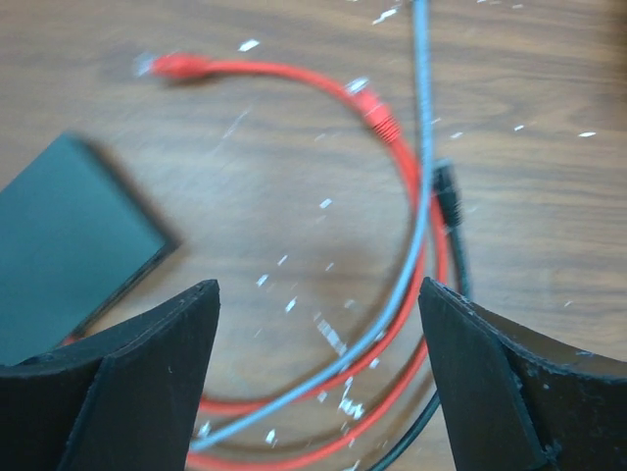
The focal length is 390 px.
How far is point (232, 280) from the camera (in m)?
0.264
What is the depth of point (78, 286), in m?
0.246
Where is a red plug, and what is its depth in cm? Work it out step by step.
Position in the image: (377, 115)
Opposite edges: (364, 117), (384, 103)
Apparent size = √((384 − 364)² + (117 − 103)²) = 24 px
Physical size ≈ 1.5 cm
Distance from the camera = focal length × physical size ÷ apparent size = 390 × 1.5 ÷ 24 = 24.4 cm
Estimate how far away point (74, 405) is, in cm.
6.0
